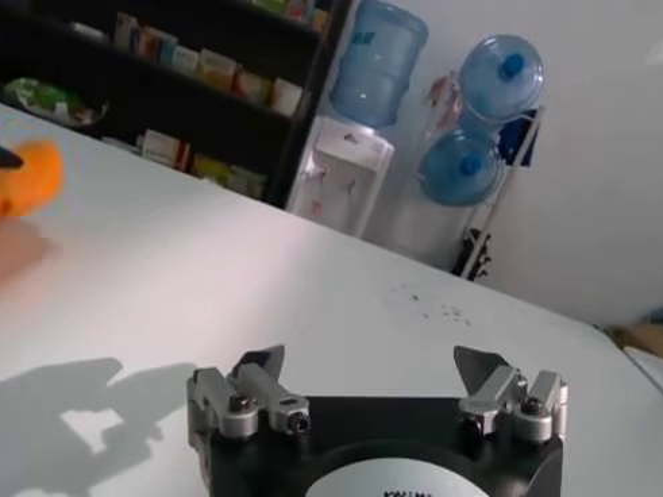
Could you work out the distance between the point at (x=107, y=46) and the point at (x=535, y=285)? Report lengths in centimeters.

I'd say 205.9 centimeters.

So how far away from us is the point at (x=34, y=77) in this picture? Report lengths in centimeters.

Looks like 193.0 centimeters.

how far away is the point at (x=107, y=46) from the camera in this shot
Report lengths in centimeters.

Somewhere near 168.0 centimeters.

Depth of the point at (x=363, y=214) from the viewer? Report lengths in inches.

The depth is 64.4 inches.

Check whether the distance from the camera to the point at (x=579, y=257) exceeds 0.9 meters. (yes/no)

yes

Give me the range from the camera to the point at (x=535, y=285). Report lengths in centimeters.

Around 204.3 centimeters.

